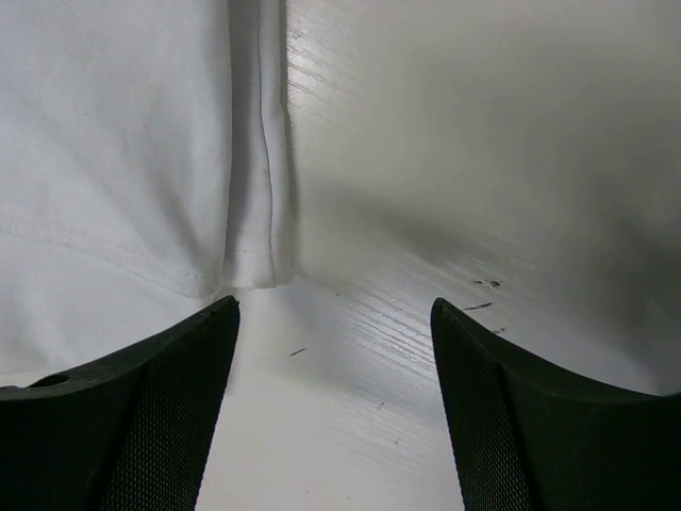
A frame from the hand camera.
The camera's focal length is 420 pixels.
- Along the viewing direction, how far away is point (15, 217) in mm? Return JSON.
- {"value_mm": 171}
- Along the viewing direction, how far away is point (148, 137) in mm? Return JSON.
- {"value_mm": 147}
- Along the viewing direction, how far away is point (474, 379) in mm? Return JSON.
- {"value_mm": 95}
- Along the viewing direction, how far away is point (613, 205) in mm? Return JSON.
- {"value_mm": 150}
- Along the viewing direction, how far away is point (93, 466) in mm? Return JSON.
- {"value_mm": 66}
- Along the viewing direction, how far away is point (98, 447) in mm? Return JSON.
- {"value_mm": 67}
